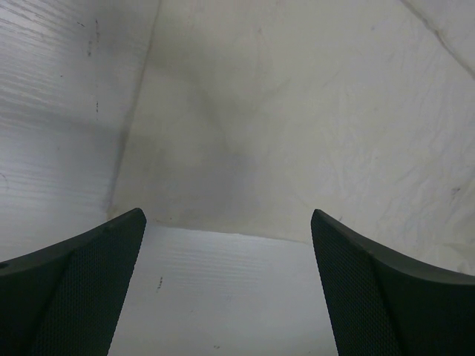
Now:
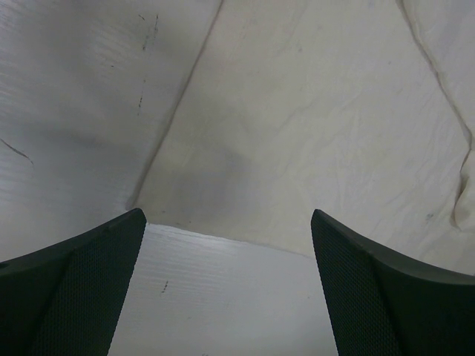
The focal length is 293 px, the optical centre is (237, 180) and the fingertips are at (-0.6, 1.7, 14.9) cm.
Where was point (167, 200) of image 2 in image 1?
[143, 198]
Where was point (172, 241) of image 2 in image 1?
[159, 238]
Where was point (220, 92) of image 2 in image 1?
[178, 87]
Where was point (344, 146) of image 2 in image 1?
[333, 125]
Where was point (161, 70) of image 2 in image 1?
[111, 72]
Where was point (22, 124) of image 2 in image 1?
out of view
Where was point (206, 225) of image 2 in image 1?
[190, 220]
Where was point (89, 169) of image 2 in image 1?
[57, 177]
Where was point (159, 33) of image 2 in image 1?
[101, 37]
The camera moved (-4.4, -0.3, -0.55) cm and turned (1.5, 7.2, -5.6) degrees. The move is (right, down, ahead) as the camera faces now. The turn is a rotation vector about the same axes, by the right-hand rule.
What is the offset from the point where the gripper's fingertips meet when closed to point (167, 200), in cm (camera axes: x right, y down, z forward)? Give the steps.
In image 1: (143, 198)
Lens distortion: small
Without the rotation = (143, 198) rotated by (-1.5, -7.2, 5.6) degrees = (99, 195)
Disparity in x = 99 - 167 = -68 px
Pixels from centre = 99 - 237 = -138 px
Depth = (focal length * move right - pixels from centre * move ahead) / disparity = (293 * (-4.4) - (-138) * (-0.55)) / (-68) = (-1289.2 - 75.9) / (-68) = -1365.1 / (-68) = 20.1 cm
Right of the camera = (x - centre x) * depth / focal length = (167 - 237) * 20.1 / 293 = -4.8 cm
Down from the camera = (y - centre y) * depth / focal length = (200 - 180) * 20.1 / 293 = 1.4 cm
Offset = (right, down, depth) - fingertips = (-4.8, 1.4, 20.1) - (-0.6, 1.7, 14.9) = (-4.2, -0.3, 5.2) cm
Between the fingers? no
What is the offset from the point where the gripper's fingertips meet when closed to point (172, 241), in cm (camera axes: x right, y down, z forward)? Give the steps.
In image 1: (159, 238)
Lens distortion: small
Without the rotation = (159, 238) rotated by (-1.5, -7.2, 5.6) degrees = (111, 239)
Disparity in x = 111 - 172 = -61 px
Pixels from centre = 111 - 237 = -126 px
Depth = (focal length * move right - pixels from centre * move ahead) / disparity = (293 * (-4.4) - (-126) * (-0.55)) / (-61) = (-1289.2 - 69.3) / (-61) = -1358.5 / (-61) = 22.3 cm
Right of the camera = (x - centre x) * depth / focal length = (172 - 237) * 22.3 / 293 = -4.9 cm
Down from the camera = (y - centre y) * depth / focal length = (241 - 180) * 22.3 / 293 = 4.6 cm
Offset = (right, down, depth) - fingertips = (-4.9, 4.6, 22.3) - (-0.6, 1.7, 14.9) = (-4.3, 2.9, 7.4) cm
Between the fingers? no
